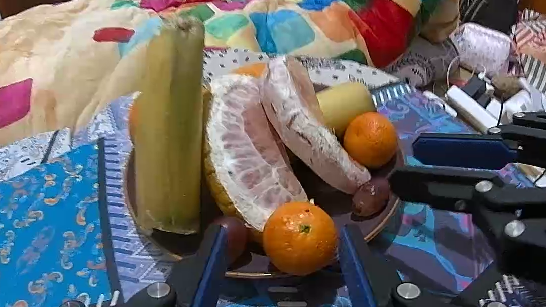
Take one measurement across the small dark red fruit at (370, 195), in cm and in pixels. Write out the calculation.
True size: about 1.9 cm
Edges: (363, 185), (381, 212)
Size in pixels = sqrt((381 - 363)^2 + (212 - 185)^2) = 32 px
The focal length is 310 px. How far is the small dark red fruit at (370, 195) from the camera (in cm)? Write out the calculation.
Depth = focal length * true size / size in pixels = 310 * 1.9 / 32 = 18.4 cm
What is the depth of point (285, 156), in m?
0.18
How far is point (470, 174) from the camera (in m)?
0.12
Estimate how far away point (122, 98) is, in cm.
37.4
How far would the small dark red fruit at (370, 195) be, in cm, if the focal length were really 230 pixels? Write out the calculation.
Depth = focal length * true size / size in pixels = 230 * 1.9 / 32 = 13.7 cm
